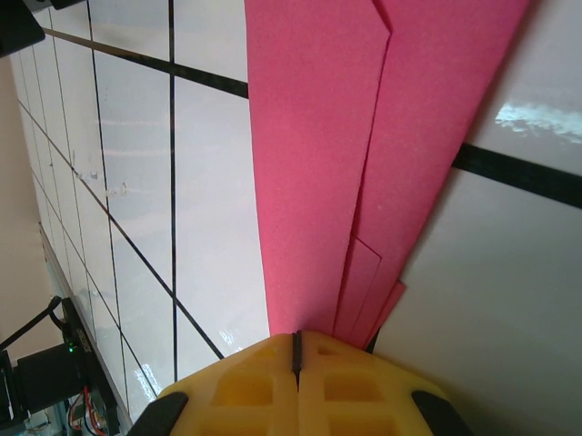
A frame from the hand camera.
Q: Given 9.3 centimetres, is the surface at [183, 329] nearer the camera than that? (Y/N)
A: N
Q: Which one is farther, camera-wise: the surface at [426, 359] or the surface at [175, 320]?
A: the surface at [175, 320]
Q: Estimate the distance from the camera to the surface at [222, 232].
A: 12.0 centimetres
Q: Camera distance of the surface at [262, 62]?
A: 8.1 centimetres
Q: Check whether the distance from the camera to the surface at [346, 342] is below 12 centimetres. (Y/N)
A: Y
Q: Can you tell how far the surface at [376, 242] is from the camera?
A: 6.9 centimetres
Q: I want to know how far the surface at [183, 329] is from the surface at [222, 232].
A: 7.3 centimetres
